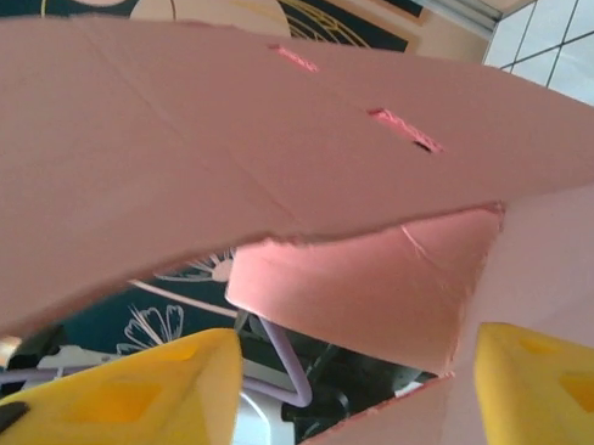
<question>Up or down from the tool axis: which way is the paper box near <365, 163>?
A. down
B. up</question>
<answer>B</answer>
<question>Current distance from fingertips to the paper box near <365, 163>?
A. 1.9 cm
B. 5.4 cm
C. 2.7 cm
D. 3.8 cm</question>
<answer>D</answer>
